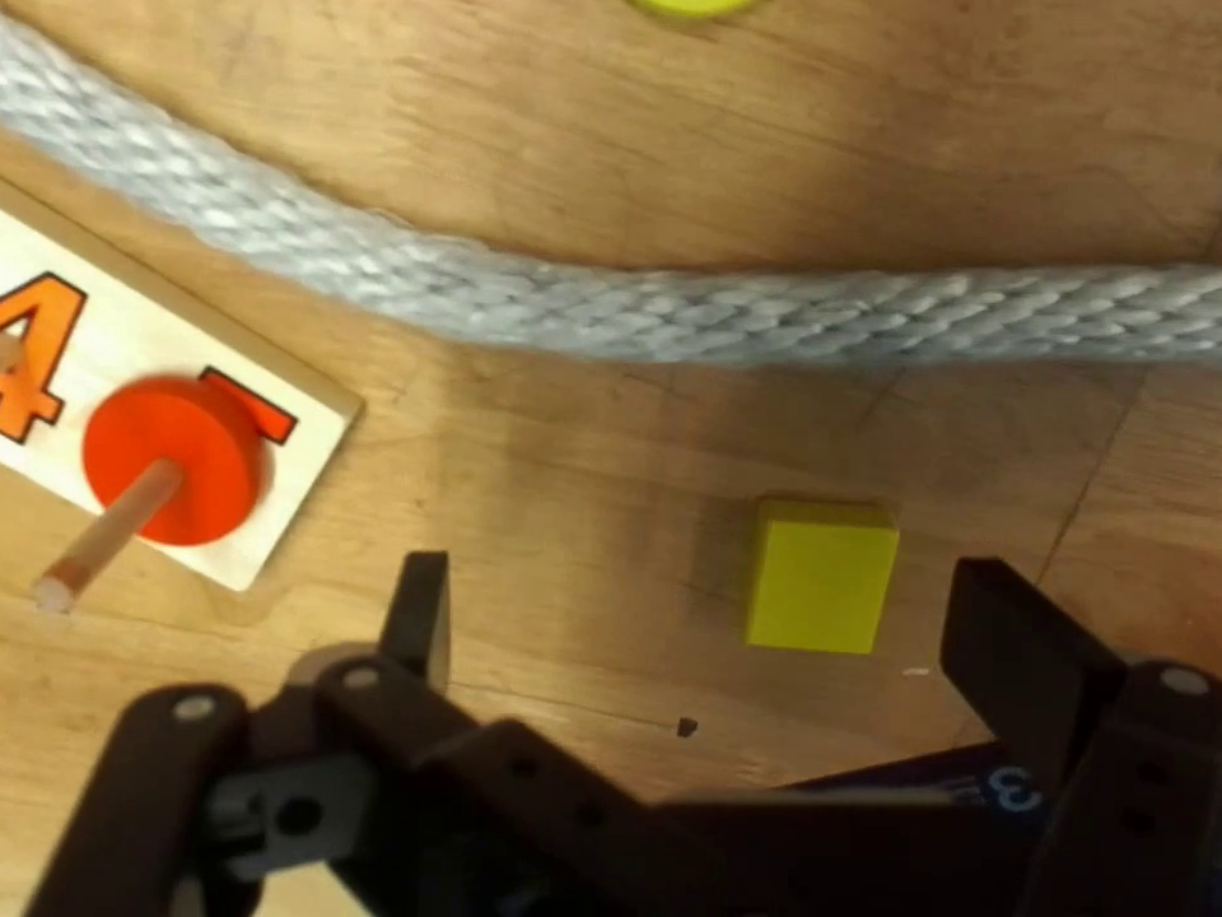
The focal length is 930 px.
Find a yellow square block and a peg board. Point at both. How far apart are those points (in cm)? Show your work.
Yellow square block: at (822, 580), depth ≈ 19.4 cm
Peg board: at (302, 446), depth ≈ 19.2 cm
Offset in the image plane ≈ 11.1 cm
Depth offset = 19.4 − 19.2 = 0.2 cm
Total distance = √(offset in the image plane² + depth offset²) = √(11.1² + 0.2²) = 11.1 cm
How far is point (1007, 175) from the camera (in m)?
0.167
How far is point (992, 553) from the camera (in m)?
0.201
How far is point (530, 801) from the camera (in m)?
0.086
